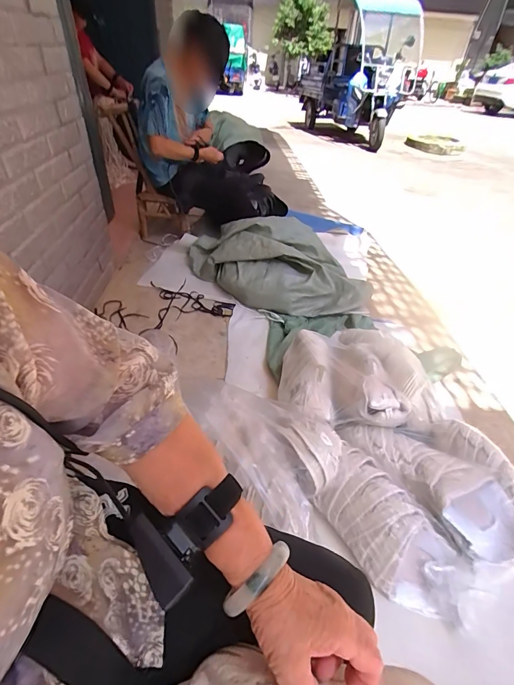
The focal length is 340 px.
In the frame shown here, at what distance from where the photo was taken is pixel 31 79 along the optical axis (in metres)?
0.944

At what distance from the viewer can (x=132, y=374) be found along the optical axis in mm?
283

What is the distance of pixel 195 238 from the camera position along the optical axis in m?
1.717

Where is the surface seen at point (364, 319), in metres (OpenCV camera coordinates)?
(0.444, -0.094, 1.417)

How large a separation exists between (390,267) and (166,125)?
1338mm

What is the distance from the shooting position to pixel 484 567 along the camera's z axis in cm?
68.5

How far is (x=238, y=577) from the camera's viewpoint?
0.261 m

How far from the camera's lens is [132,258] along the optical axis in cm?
169.2

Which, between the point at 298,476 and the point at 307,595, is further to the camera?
the point at 298,476

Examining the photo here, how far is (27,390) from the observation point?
0.208 metres

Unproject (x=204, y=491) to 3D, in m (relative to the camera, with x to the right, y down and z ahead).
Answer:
(-0.042, 0.121, 0.277)

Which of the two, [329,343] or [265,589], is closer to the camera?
[265,589]

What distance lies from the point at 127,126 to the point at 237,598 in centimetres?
202.1

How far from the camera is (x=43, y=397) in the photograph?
0.228m

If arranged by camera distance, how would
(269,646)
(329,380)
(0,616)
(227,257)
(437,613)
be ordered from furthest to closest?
(227,257) → (329,380) → (437,613) → (269,646) → (0,616)

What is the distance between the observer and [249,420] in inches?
31.09

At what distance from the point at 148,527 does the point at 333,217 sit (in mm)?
2503

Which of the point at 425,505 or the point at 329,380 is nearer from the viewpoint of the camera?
the point at 425,505

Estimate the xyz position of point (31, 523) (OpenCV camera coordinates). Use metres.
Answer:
(-0.123, 0.099, 0.187)

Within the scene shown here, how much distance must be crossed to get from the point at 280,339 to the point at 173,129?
1.081 m

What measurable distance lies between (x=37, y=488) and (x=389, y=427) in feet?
2.860

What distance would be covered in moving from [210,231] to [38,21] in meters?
1.076

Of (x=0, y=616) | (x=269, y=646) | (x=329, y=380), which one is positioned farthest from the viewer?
(x=329, y=380)
